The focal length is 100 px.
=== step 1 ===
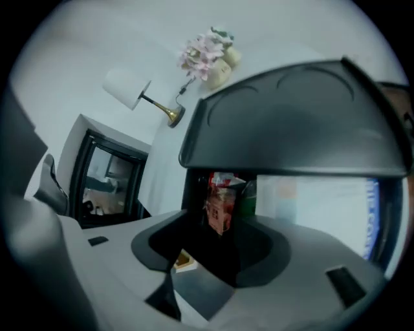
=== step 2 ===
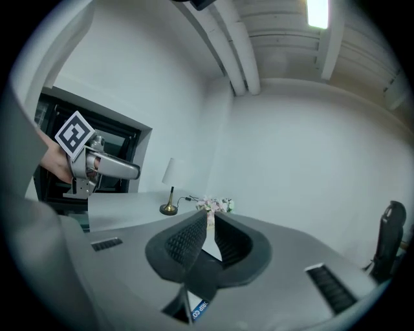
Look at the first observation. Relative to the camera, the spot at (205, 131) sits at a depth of 6 inches.
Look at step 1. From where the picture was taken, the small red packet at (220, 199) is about 6 inches away.
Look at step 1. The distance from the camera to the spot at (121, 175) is 46 inches.
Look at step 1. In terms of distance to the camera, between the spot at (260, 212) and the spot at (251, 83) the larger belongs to the spot at (251, 83).
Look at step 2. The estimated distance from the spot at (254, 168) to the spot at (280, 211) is 22 inches.
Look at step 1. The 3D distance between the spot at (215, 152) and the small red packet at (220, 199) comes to 3 inches.
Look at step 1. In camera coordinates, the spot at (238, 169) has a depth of 3 inches.
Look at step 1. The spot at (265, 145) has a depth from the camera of 3 inches.
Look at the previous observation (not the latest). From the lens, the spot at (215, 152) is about 4 inches away.
